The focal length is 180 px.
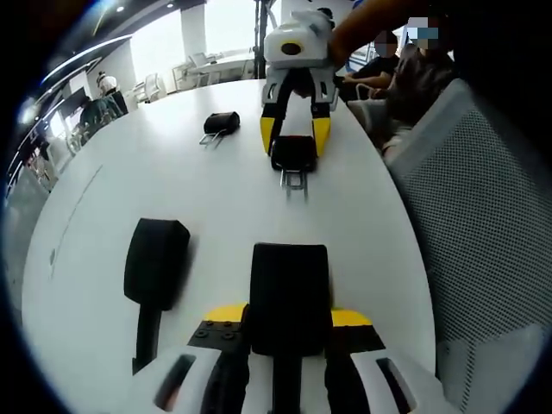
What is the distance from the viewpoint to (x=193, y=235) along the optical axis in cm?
15.3

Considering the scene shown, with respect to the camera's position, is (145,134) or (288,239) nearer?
(288,239)

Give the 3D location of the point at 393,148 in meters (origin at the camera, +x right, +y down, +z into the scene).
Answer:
(0.162, -0.104, 0.220)

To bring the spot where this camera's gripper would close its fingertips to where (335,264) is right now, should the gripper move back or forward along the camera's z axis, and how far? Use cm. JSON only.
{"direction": "forward", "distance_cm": 2.6}

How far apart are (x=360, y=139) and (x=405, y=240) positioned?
17.7 centimetres

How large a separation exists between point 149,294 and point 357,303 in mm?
161

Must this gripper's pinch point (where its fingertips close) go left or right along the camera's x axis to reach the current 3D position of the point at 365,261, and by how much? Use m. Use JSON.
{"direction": "right", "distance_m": 0.066}

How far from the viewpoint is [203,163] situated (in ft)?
0.688

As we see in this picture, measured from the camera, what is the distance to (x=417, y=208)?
0.176m

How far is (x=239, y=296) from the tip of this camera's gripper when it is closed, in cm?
3.8

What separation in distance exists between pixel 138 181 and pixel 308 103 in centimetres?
35.0

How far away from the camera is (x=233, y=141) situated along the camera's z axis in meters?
0.236

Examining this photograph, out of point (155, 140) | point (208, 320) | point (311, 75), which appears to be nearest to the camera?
point (208, 320)

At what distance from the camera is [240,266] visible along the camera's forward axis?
0.138 meters

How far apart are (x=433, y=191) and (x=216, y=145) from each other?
0.288 meters

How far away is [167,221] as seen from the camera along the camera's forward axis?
127 mm

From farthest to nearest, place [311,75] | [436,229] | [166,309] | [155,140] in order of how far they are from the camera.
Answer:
[155,140] → [311,75] → [436,229] → [166,309]

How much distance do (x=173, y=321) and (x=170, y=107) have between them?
0.540m

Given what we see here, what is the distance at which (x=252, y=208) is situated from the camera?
6.71 inches

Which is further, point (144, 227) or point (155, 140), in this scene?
point (155, 140)

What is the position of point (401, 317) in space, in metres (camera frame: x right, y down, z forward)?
(0.098, 0.083, 0.112)

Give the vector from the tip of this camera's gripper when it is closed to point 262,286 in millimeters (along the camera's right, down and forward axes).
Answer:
(-16, -19, -16)

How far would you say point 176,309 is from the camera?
0.115m

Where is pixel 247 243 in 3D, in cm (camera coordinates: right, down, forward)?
(-3.1, 2.1, 15.0)

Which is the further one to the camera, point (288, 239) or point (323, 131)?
point (323, 131)

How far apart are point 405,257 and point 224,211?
0.180 meters

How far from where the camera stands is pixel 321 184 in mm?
190
